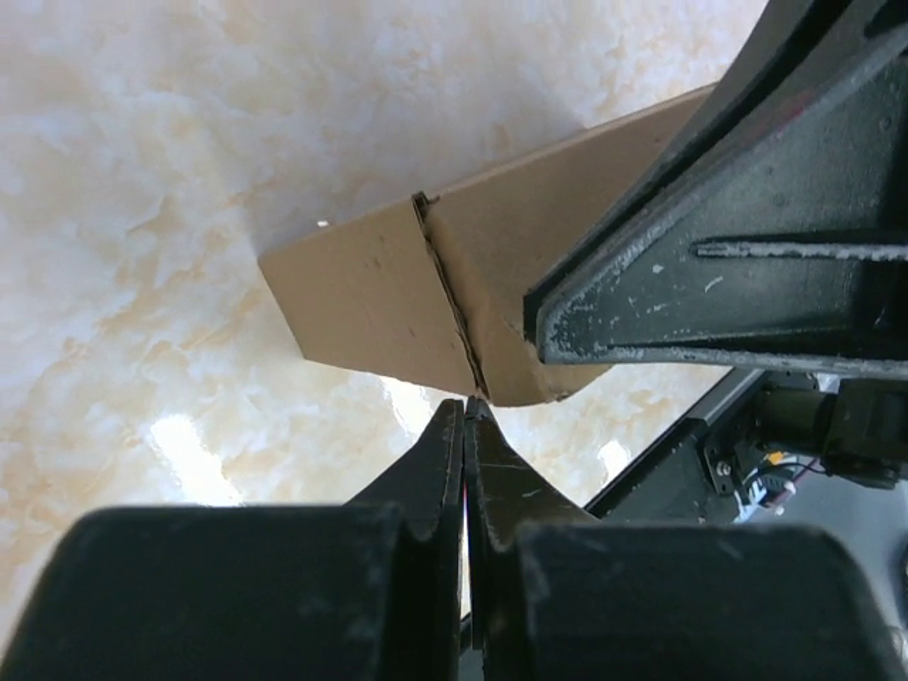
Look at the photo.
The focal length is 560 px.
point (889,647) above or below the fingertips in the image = Below
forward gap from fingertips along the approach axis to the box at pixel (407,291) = 3.9cm
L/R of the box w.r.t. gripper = Left
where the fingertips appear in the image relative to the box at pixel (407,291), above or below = Below
